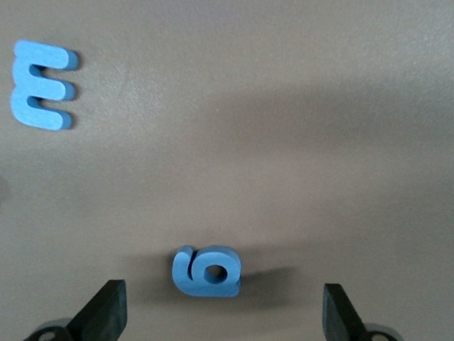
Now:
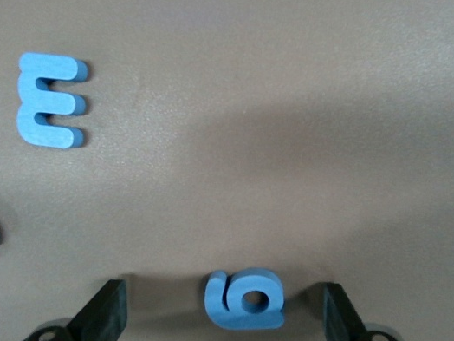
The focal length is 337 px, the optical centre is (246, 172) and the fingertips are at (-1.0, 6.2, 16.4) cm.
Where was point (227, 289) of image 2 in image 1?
[192, 262]
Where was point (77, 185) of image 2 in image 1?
[64, 163]
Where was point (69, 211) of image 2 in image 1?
[56, 185]
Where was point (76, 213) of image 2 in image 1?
[62, 188]
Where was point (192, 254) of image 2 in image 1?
[165, 229]
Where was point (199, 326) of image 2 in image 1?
[167, 290]
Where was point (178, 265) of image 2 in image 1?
[151, 238]
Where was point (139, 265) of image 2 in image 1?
[116, 236]
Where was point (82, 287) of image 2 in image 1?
[66, 252]
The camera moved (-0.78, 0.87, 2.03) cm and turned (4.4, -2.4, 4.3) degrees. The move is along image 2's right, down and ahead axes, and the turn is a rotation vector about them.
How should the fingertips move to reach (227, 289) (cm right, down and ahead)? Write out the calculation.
Same point in image 1: (192, 262)
Lens distortion: small
Without the rotation = (192, 262) rotated by (-4.4, 2.4, -4.3) degrees = (213, 293)
Shift in x = 213 − 227 = -14 px
Pixels from centre = 213 − 246 = -33 px
Depth = (focal length × move right − pixels from centre × move ahead) ÷ shift = (337 × (-0.78) − (-33) × 2.03) ÷ (-14) = (-262.86 − (-66.99)) ÷ (-14) = -195.87 ÷ (-14) = 14.0 cm
Right of the camera = (x − centre x) × depth ÷ focal length = (227 − 246) × 14.0 ÷ 337 = -0.8 cm
Down from the camera = (y − centre y) × depth ÷ focal length = (289 − 172) × 14.0 ÷ 337 = 4.9 cm
Offset = (right, down, depth) − fingertips = (-0.8, 4.9, 14.0) − (-1.0, 6.2, 16.4) = (0.2, -1.3, -2.4) cm
Is that point where the fingertips would close? maybe
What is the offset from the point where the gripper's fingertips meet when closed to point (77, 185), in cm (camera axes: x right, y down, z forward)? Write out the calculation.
Same point in image 1: (64, 163)
Lens distortion: small
Without the rotation = (64, 163) rotated by (-4.4, 2.4, -4.3) degrees = (82, 202)
Shift in y = 202 − 185 = 17 px
Pixels from centre = 202 − 172 = 30 px
Depth = (focal length × move down − pixels from centre × move ahead) ÷ shift = (337 × 0.87 − 30 × 2.03) ÷ 17 = (293.19 − 60.9) ÷ 17 = 232.29 ÷ 17 = 13.7 cm
Right of the camera = (x − centre x) × depth ÷ focal length = (77 − 246) × 13.7 ÷ 337 = -6.9 cm
Down from the camera = (y − centre y) × depth ÷ focal length = (185 − 172) × 13.7 ÷ 337 = 0.5 cm
Offset = (right, down, depth) − fingertips = (-6.9, 0.5, 13.7) − (-1.0, 6.2, 16.4) = (-5.9, -5.7, -2.7) cm
Is that point where the fingertips would close? no
